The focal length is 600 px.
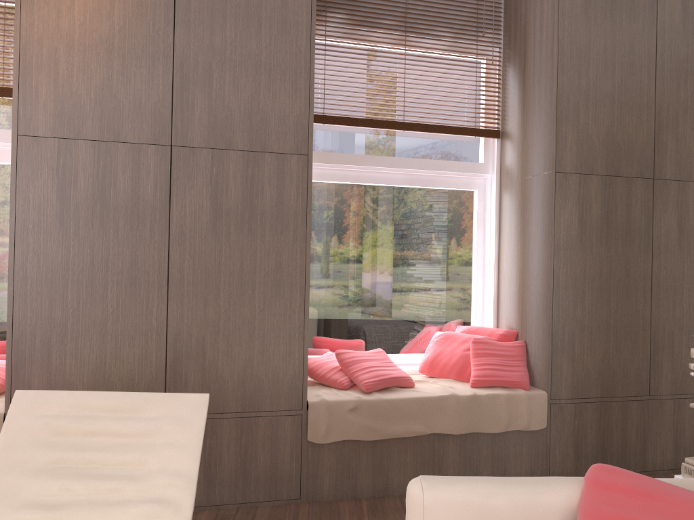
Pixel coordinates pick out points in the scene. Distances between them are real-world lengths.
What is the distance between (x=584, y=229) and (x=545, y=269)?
33 cm

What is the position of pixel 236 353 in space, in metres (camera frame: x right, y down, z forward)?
(-0.56, 0.47, 3.01)

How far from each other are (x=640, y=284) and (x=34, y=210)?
3342 millimetres

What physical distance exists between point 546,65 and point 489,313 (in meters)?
1.62

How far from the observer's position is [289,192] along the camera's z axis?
3.08 meters

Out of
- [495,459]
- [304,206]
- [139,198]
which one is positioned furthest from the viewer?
[495,459]

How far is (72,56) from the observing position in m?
2.82

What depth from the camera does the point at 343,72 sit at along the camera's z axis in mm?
3838

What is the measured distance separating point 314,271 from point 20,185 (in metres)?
1.74

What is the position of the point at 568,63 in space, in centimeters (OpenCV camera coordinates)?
(129, -114, 350)

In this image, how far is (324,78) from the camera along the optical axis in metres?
3.72

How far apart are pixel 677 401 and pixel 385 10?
9.97ft

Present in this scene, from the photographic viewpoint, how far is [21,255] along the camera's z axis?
2.77 m

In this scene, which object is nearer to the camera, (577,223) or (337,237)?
(577,223)

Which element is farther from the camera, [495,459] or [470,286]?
[470,286]

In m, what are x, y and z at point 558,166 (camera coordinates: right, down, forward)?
(1.23, -0.54, 3.48)

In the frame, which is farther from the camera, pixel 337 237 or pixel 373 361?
pixel 337 237

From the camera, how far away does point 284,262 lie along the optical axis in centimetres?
308

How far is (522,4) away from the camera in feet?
12.6

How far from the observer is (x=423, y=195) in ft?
13.2

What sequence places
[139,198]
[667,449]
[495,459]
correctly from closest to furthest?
[139,198]
[495,459]
[667,449]

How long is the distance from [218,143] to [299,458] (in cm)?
165

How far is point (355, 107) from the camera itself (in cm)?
386
